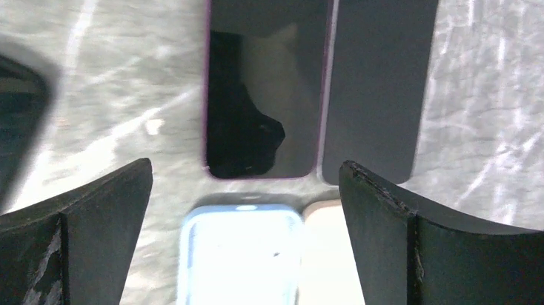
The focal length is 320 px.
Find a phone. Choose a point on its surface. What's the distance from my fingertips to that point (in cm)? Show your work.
Where the fingertips would meet: at (245, 166), depth ~ 14.9 cm
Phone: at (239, 238), depth ~ 20.4 cm
Ahead = object depth - fingertip depth = 20.4 - 14.9 = 5.5 cm
Right of the fingertips ~ -0.6 cm
Down from the fingertips ~ 5.3 cm
Total distance = sqrt(ahead**2 + right**2 + down**2) = sqrt(5.5**2 + (-0.6)**2 + 5.3**2) = 7.7 cm
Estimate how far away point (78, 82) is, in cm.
17.1
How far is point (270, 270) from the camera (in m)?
0.214
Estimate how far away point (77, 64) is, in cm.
16.9
